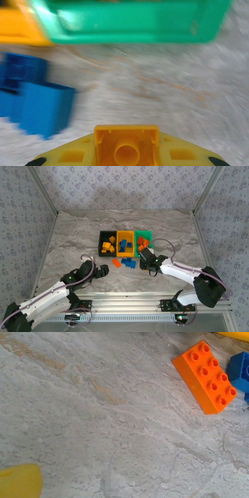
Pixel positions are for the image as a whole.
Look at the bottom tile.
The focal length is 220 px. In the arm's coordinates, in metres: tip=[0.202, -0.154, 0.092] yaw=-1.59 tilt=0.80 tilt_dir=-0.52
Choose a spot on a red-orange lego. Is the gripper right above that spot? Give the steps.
Red-orange lego: at (205, 377)
Where the gripper would land: (102, 463)
Offset right in the picture ≈ 0.082 m
Offset up in the picture ≈ 0.072 m
Picture right, in the arm's axes = (cos(yaw), sin(yaw)) = (cos(-1.59), sin(-1.59)) = (-0.019, -1.000)
Picture up, in the arm's axes = (-sin(yaw), cos(yaw)) = (1.000, -0.019)
Move = offset right * picture right + offset up * picture up = 0.082 * (-0.019, -1.000) + 0.072 * (1.000, -0.019) = (0.070, -0.083) m
Goal = tip + move = (0.202, -0.154) + (0.070, -0.083) = (0.272, -0.237) m
Distance to move = sqrt(0.070^2 + (-0.083)^2) = 0.109 m
Lined up (within 0.02 m)? 0.109 >= 0.02, so no
